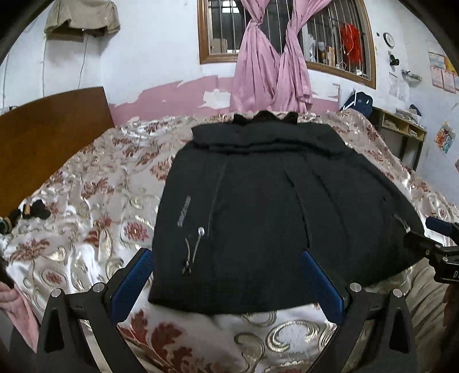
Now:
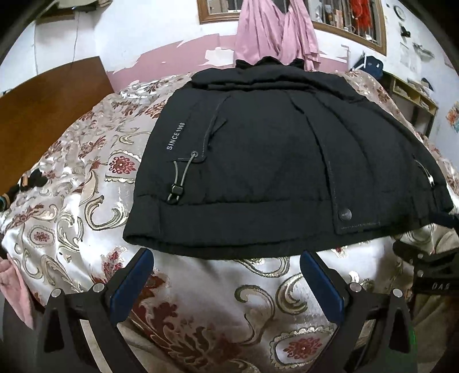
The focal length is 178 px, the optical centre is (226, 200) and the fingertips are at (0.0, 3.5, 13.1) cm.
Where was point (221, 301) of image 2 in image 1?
[223, 344]
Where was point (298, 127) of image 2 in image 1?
[288, 201]
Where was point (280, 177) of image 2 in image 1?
[271, 252]
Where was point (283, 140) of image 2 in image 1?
[275, 217]
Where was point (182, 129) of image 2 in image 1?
[189, 204]
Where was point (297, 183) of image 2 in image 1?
[284, 257]
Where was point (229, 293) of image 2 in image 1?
[229, 338]
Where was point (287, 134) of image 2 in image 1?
[278, 211]
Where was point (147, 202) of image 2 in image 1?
[166, 273]
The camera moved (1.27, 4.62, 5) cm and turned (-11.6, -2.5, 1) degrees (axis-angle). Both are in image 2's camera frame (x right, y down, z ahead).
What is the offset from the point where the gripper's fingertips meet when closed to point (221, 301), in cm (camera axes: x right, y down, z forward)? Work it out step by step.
Match in image 1: (223, 344)
Lens distortion: too large to triangulate
Depth ≈ 14.4 cm
Right of the camera ≈ -0.5 cm
Down from the camera ≈ 9.2 cm
From the fingertips = (right, down, depth) - fingertips = (-0.5, 9.2, 14.4) - (0.0, 3.5, 13.1) = (-0.5, 5.7, 1.3) cm
Between the fingers? no
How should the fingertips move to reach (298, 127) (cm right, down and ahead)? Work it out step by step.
Match in image 1: (288, 201)
Lens distortion: too large to triangulate
Depth ≈ 21.0 cm
Right of the camera ≈ 9.8 cm
Down from the camera ≈ -9.8 cm
From the fingertips = (right, down, depth) - fingertips = (9.8, -9.8, 21.0) - (0.0, 3.5, 13.1) = (9.8, -13.3, 7.9) cm
Between the fingers? no
